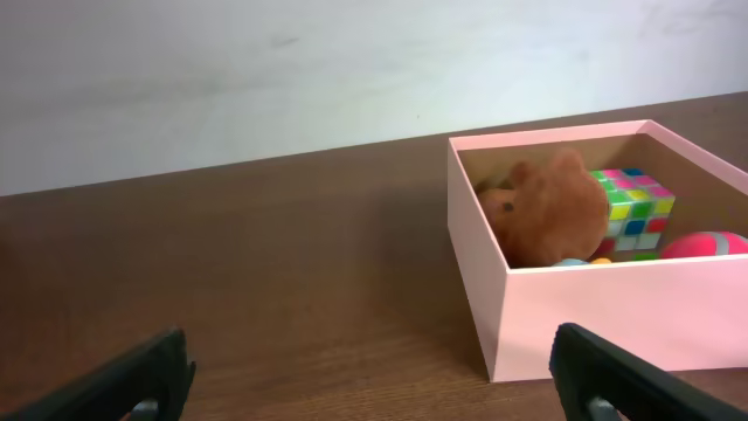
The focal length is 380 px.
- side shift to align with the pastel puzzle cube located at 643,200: 0.228 metres to the right.
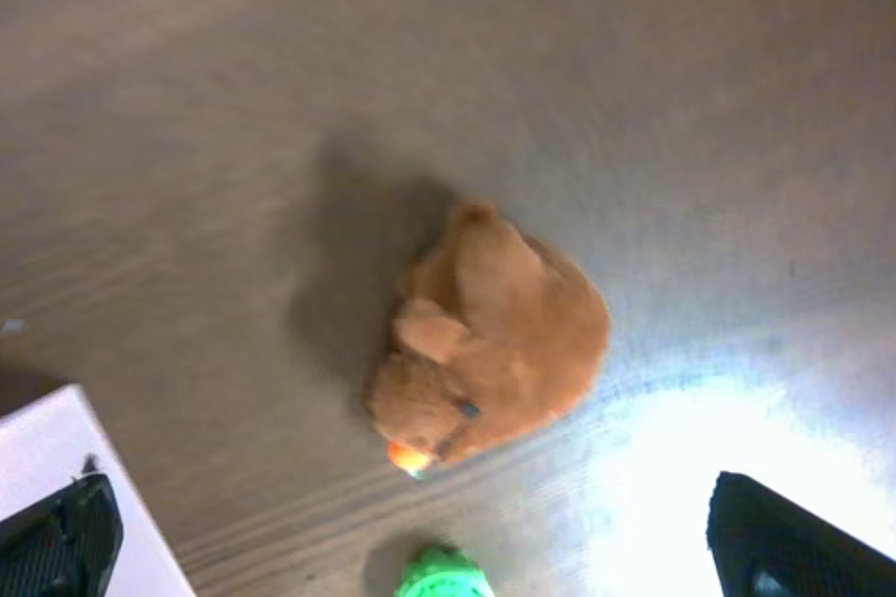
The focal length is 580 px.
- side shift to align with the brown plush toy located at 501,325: 0.038 metres to the right.
